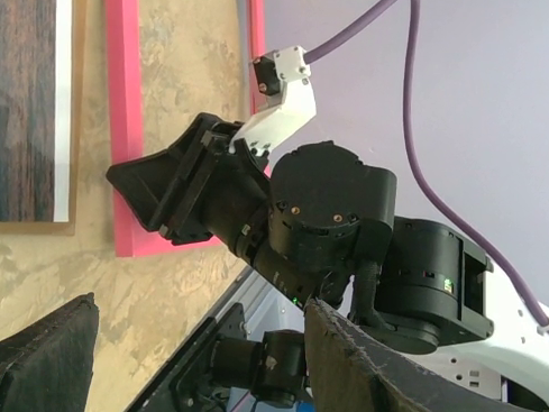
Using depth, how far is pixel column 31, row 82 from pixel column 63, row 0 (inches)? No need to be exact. 3 inches
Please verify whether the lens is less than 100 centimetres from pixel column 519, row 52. Yes
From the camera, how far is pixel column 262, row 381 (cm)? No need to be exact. 56 centimetres
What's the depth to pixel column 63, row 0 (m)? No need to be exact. 0.37 metres
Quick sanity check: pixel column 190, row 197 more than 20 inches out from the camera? No
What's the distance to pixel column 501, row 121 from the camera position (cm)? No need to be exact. 70 centimetres
